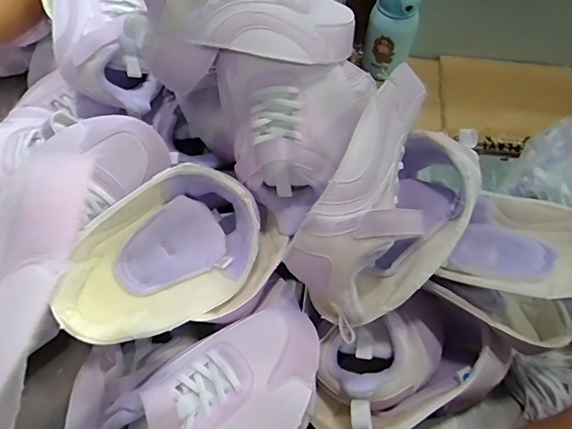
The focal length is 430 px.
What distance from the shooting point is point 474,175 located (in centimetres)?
39.7

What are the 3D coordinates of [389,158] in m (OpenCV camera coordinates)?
(0.093, -0.051, 0.388)

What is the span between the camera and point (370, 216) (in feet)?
1.185

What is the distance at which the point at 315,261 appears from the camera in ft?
1.233

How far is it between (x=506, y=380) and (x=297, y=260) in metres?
0.307

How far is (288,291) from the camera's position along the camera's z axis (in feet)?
1.531

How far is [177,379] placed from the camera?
0.384 metres

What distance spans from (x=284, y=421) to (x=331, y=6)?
1.359 ft

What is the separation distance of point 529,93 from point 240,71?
0.732 metres

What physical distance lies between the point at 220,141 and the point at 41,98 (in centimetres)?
31.5

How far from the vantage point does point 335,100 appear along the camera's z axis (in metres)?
0.456

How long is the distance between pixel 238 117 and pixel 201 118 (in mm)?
66

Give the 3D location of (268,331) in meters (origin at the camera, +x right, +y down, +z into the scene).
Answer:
(-0.016, 0.107, 0.396)

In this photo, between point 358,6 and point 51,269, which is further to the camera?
point 358,6

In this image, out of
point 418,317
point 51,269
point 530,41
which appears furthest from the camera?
point 530,41

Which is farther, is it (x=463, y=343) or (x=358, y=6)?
(x=358, y=6)

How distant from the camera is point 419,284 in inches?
15.03

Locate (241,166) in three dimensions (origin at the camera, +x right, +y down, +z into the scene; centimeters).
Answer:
(-5.1, -5.5, 49.4)

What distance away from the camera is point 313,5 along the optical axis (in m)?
0.449

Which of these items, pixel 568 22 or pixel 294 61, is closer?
pixel 294 61

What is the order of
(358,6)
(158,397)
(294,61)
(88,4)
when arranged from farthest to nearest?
(358,6) → (88,4) → (294,61) → (158,397)

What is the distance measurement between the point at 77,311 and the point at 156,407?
14.6cm

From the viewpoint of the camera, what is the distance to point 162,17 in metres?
0.399
